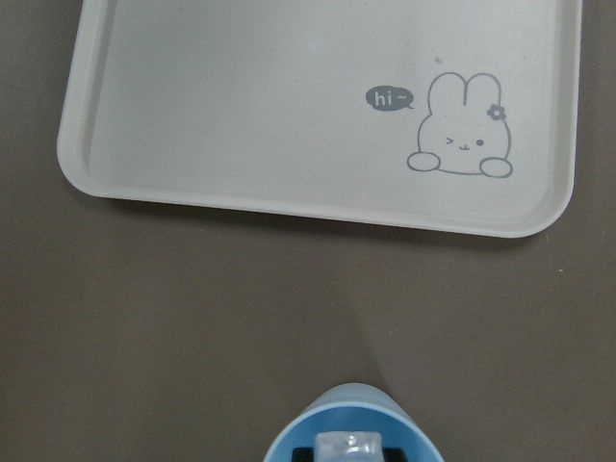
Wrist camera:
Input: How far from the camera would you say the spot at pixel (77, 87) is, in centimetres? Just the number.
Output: 28.8
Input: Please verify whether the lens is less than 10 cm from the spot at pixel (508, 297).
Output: No
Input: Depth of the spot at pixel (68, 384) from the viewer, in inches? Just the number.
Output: 10.6
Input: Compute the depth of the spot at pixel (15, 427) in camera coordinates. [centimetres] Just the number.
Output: 27.0
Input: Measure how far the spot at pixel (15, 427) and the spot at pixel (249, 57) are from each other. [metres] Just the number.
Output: 0.271
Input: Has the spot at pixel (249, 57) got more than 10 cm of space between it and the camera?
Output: Yes
